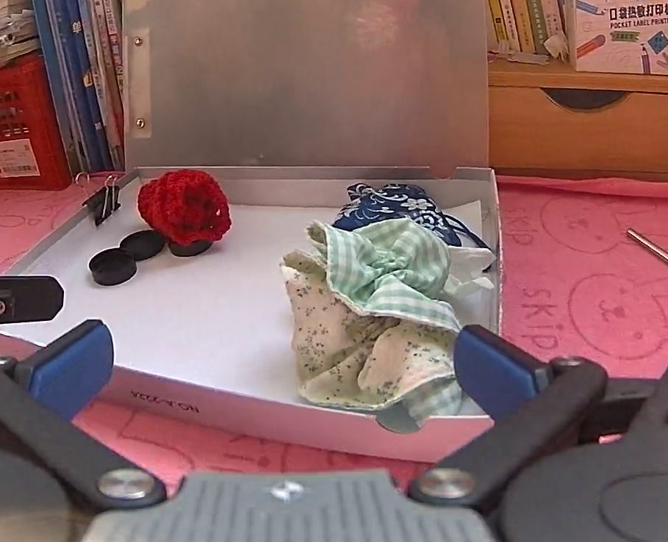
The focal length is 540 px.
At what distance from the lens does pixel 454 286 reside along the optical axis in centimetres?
30.0

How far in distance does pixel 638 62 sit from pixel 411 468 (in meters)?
0.36

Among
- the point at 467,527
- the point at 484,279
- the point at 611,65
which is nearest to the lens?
the point at 467,527

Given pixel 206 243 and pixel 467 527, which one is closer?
pixel 467 527

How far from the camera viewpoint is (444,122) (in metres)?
0.40

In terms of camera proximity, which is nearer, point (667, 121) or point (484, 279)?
point (484, 279)

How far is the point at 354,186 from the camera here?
39.0cm

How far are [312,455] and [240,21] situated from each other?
1.132 feet

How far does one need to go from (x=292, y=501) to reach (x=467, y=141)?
0.37 m

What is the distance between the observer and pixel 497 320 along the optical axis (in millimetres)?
256

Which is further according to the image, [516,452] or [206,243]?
[206,243]

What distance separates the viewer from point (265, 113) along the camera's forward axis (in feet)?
1.42

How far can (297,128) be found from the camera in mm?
430

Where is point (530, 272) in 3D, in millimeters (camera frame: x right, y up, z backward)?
(126, -4, -335)

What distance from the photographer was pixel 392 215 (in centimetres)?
33.4

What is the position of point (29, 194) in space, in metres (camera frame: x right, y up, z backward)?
(-0.322, 0.074, -0.514)

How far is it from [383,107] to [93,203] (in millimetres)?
239

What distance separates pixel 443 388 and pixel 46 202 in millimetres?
440

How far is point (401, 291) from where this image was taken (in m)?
0.23

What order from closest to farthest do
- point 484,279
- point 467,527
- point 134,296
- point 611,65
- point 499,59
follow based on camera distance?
1. point 467,527
2. point 484,279
3. point 134,296
4. point 611,65
5. point 499,59

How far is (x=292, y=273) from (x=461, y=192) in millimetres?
182

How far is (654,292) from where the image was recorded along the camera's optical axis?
30.3 centimetres

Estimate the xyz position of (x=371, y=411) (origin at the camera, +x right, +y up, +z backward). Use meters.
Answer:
(0.016, -0.058, -0.219)
